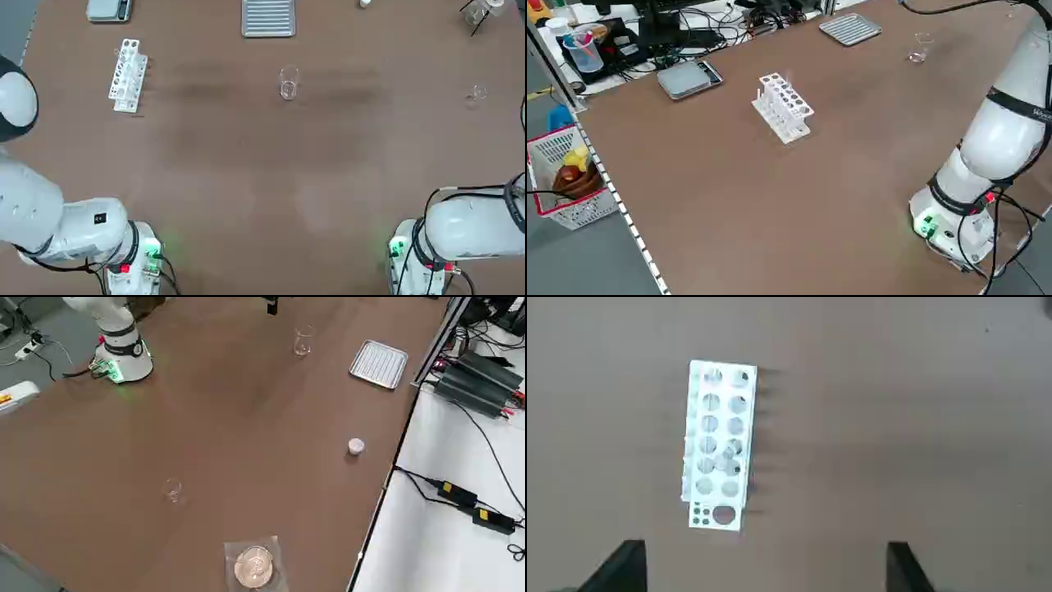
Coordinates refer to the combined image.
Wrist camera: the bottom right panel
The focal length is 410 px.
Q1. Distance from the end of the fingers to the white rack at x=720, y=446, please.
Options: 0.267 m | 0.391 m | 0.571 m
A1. 0.391 m

